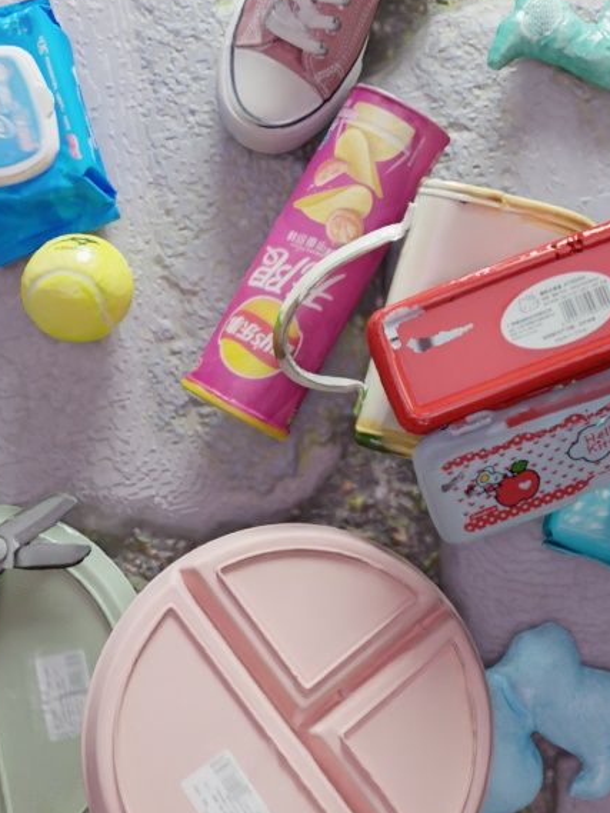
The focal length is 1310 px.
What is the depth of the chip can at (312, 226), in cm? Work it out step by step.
Edges: (402, 100), (231, 414)
Physical size across the view ≈ 21.6 cm
Size in pixels = √((402 − 231)² + (414 − 100)²) = 358 px
Distance = focal length × physical size / size in pixels = 1310 × 21.6 / 358 = 79.0 cm
